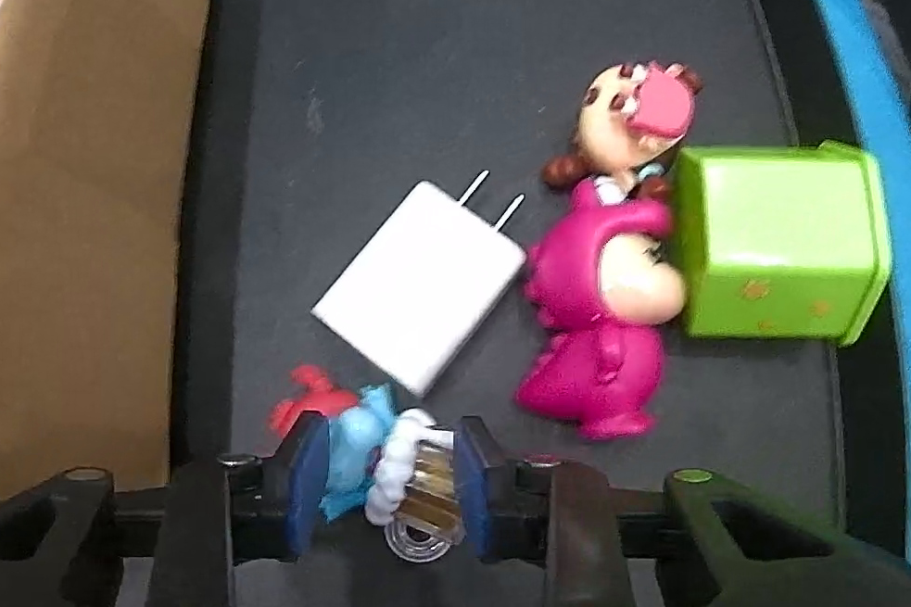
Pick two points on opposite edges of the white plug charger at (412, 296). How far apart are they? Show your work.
True span ≈ 4.8 cm
Edges: (364, 356), (479, 215)
Apparent span = √((479 - 364)² + (356 - 215)²) = 182 px
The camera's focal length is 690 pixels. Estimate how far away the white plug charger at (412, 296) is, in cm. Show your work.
Depth = focal length · true span / apparent span = 690 · 4.8 / 182 = 18.2 cm
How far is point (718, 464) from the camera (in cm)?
17.8
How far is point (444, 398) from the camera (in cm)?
19.2
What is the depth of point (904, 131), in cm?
19.4
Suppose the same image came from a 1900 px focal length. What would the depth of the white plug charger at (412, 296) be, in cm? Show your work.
Depth = focal length · true span / apparent span = 1900 · 4.8 / 182 = 50.1 cm
